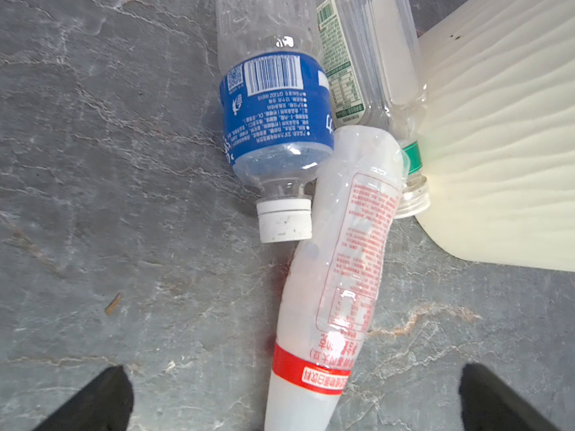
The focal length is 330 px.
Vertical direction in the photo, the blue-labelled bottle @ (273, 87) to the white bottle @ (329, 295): down.
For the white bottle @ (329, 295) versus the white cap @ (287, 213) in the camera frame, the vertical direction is down.
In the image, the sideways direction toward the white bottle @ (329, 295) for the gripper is right.
